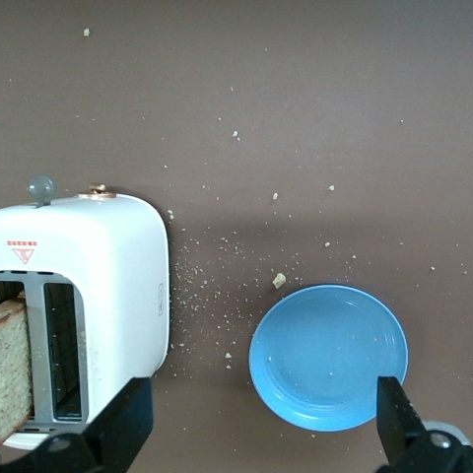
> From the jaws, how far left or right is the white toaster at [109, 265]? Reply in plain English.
About 0.143 meters left, I think.
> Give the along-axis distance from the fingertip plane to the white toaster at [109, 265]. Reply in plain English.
Something like 0.161 meters.
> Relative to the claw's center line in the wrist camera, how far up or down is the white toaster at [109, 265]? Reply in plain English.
Just 0.027 meters up.
